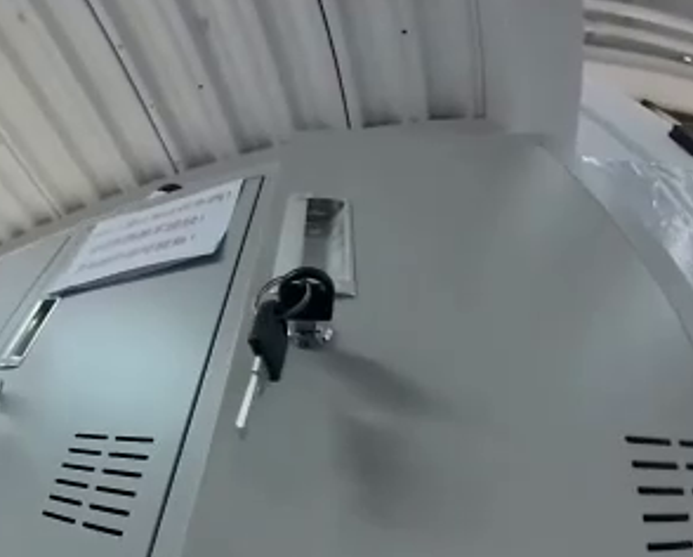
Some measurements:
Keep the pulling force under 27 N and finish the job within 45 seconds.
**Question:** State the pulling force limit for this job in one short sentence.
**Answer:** The pulling force must stay under 27 N.

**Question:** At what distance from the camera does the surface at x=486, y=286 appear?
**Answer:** approx. 21.4 cm

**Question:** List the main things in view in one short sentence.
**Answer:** There are grey metal lockers, keys in a lock, a sheet of paper with writing and a ribbed white surface above.

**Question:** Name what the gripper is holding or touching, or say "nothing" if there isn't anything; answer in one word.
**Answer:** Nothing

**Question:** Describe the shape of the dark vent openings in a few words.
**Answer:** Thin, narrow horizontal slots

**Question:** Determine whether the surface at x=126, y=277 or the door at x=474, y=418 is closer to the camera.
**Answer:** the door at x=474, y=418

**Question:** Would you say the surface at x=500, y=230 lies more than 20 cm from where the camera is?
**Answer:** yes

